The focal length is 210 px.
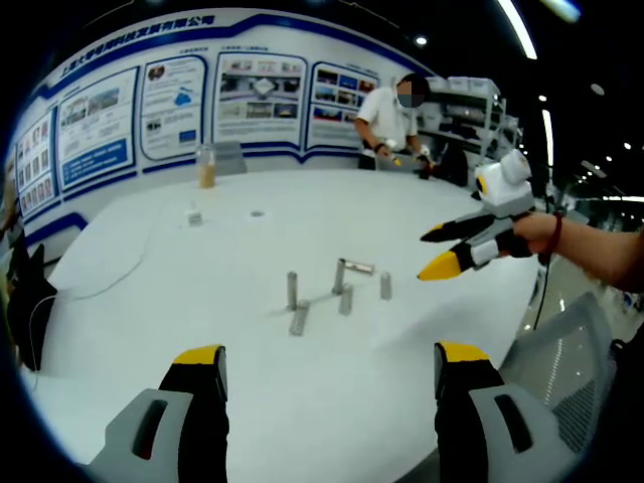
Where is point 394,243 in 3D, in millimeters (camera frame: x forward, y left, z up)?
(482, -158, 9)

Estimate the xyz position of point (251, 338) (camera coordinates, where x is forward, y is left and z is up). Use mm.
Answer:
(230, 92, -111)

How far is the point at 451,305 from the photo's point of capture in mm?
305

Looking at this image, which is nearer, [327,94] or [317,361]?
[317,361]

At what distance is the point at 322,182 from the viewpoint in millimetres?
929

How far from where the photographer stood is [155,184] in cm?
157.8

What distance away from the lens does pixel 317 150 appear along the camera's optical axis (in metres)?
2.320

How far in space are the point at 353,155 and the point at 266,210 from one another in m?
2.356

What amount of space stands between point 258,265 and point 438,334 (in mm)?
310

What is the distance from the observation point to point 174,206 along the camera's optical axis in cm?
57.2

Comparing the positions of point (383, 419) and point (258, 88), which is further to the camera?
point (258, 88)

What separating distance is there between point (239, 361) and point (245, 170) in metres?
1.784

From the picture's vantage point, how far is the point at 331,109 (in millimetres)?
2110

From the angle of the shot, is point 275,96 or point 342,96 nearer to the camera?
point 275,96

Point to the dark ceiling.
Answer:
[564,70]

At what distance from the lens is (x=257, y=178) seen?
929mm

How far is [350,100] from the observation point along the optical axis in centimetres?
214.4

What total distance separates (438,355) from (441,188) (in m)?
1.439
